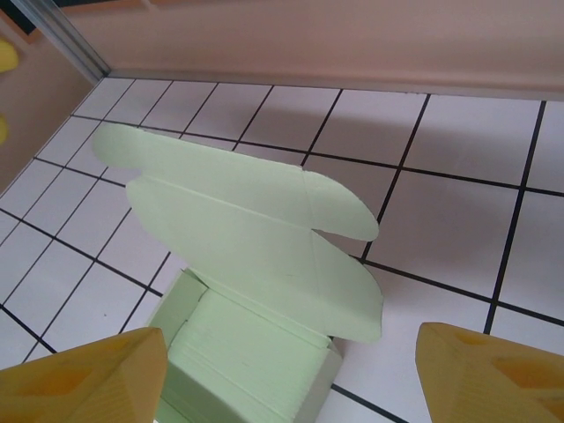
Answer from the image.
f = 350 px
1. Compute the norm of the vector from the surface at (x=182, y=60) to the tray at (x=256, y=353). Answer in cm. Reply in plain English.
Somewhere around 48.7 cm.
2. Please verify whether the lens is less than 12 cm from the lid at (x=248, y=221). Answer yes or no.
No
3. What's the camera's distance to the tray at (x=256, y=353)? Answer in cm. Reply in plain English.
I'd say 28.8 cm.
4. Which has more distance from the camera: the surface at (x=112, y=372) or the surface at (x=152, y=301)? Reply in plain English.
The surface at (x=152, y=301) is further away.
5. Estimate how far the lid at (x=248, y=221) lies from the surface at (x=254, y=87) in the physical scene. Answer in cm. Reply in plain English.
About 33.4 cm apart.
